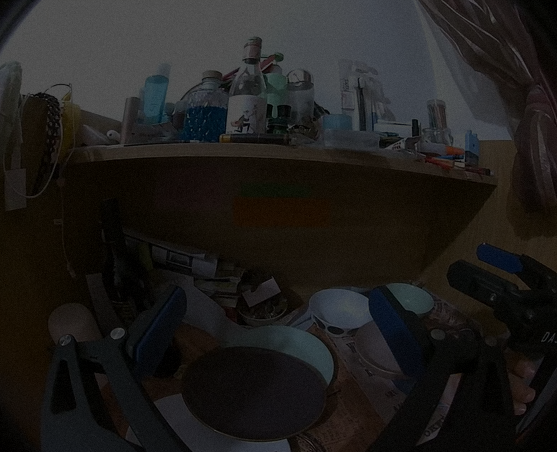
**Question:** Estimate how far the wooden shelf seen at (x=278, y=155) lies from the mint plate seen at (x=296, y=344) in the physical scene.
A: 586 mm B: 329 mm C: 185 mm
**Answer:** B

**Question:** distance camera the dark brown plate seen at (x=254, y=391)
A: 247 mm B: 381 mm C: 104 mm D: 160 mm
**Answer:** A

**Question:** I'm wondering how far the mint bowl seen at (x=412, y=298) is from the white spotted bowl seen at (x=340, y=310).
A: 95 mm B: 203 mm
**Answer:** B

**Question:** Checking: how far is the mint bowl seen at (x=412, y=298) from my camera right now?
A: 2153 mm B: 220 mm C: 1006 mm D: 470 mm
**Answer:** D

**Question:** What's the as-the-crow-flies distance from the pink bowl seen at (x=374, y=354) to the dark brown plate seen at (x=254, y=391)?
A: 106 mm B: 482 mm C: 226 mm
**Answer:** C

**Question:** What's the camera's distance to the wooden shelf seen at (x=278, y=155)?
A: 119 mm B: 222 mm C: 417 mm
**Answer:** B

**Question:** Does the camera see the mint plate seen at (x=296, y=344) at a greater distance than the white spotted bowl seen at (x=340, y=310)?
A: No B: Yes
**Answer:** A

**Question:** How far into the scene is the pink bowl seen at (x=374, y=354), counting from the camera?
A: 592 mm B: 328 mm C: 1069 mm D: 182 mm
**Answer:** B

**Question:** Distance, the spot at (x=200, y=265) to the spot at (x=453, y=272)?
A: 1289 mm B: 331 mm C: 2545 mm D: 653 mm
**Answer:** B

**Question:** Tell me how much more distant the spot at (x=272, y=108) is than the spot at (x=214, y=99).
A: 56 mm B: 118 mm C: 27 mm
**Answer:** A

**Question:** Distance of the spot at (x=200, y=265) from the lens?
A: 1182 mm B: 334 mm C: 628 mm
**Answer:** B

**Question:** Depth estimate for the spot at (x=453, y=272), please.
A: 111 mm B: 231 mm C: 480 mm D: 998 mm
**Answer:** A

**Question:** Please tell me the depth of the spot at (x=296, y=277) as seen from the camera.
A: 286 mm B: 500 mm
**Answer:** B

